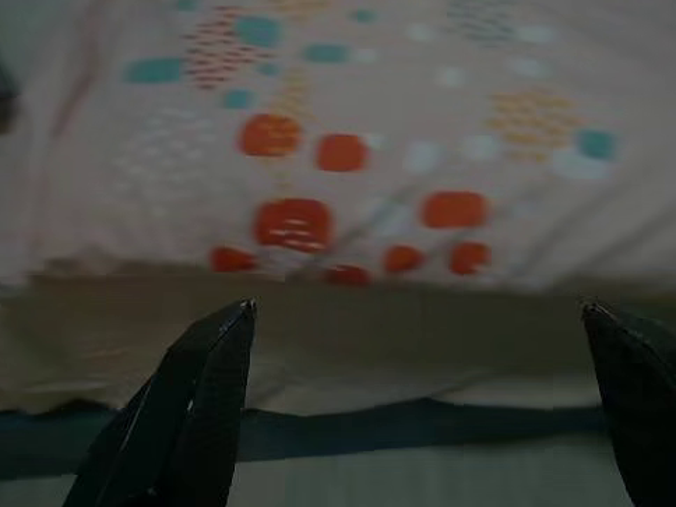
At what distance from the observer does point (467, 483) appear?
766 mm

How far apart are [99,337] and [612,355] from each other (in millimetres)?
452

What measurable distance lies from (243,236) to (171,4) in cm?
18.6

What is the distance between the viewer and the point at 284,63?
1.237ft

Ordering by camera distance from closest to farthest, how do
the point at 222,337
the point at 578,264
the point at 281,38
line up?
the point at 222,337 < the point at 578,264 < the point at 281,38

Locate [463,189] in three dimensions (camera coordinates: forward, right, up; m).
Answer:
(0.345, 0.077, 0.040)

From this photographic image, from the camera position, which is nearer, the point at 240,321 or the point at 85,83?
the point at 240,321

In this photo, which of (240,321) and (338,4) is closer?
(240,321)

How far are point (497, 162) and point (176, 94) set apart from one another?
21.0 centimetres

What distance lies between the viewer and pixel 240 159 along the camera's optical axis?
1.148 ft

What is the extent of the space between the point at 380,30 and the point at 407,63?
36 mm

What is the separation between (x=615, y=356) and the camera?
0.098 meters

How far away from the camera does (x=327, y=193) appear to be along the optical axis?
347mm

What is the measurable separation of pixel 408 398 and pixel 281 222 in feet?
0.943

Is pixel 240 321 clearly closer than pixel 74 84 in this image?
Yes

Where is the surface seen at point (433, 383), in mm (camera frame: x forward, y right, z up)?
(549, 93, -126)

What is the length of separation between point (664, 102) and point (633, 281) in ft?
0.429

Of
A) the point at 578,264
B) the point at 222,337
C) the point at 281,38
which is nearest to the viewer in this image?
the point at 222,337

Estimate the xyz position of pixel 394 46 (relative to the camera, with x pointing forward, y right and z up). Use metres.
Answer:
(0.385, 0.039, 0.143)

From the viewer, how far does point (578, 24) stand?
42.0 cm

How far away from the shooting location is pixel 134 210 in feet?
1.166

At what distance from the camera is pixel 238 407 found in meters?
0.101

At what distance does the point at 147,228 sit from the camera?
35.5 centimetres
